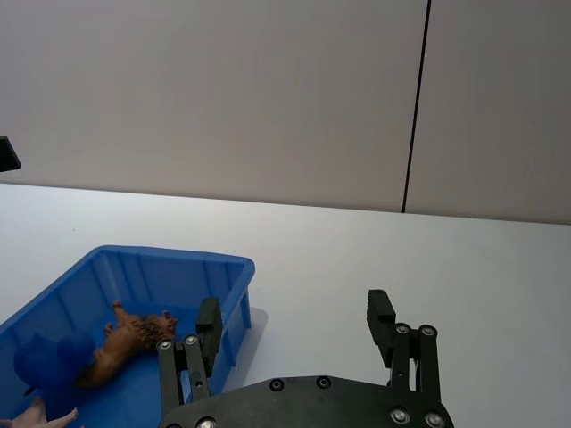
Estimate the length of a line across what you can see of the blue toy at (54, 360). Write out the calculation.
True size ≈ 3.6 cm
Opposite edges: (54, 341), (54, 389)
Size in pixels = 389 - 341 = 48 px
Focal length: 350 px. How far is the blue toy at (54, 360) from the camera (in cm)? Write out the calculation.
Distance = focal length · true size / size in pixels = 350 · 3.6 / 48 = 26.2 cm
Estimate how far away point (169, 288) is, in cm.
37.1
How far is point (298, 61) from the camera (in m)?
0.483
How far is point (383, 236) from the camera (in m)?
0.488
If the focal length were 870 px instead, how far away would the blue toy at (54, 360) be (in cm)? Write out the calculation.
Distance = focal length · true size / size in pixels = 870 · 3.6 / 48 = 65.2 cm
